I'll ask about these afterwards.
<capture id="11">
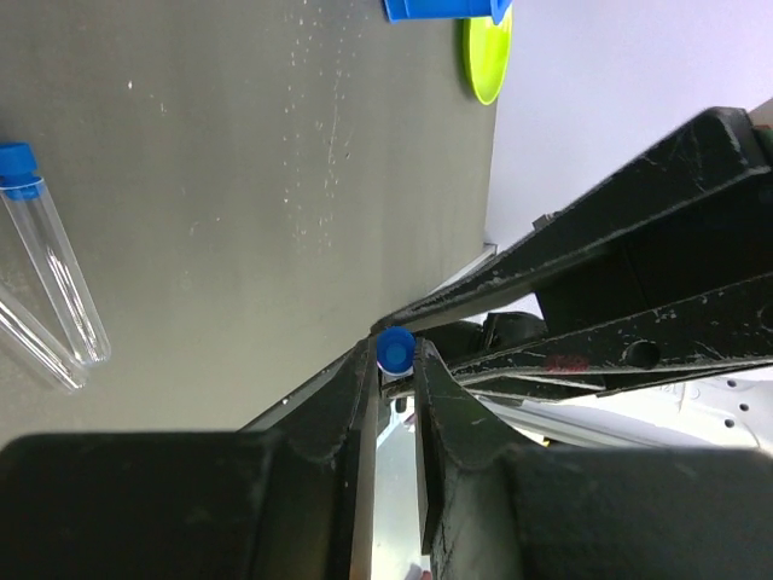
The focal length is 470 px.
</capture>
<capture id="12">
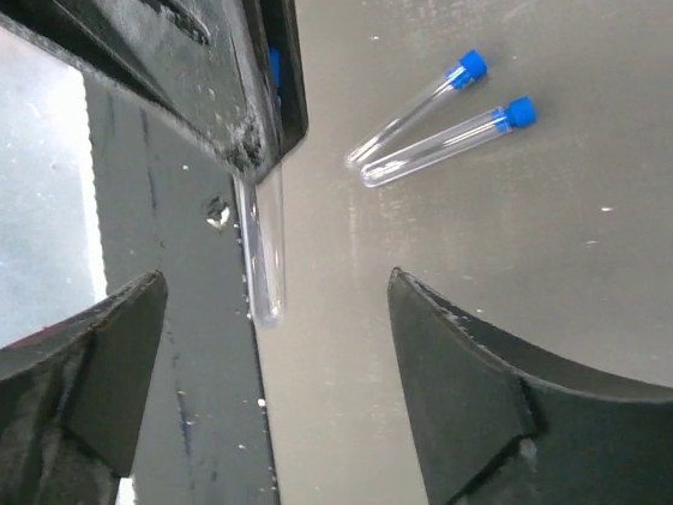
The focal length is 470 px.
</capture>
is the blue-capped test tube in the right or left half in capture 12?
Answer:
Right.
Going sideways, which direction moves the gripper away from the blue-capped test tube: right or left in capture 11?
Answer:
Right.
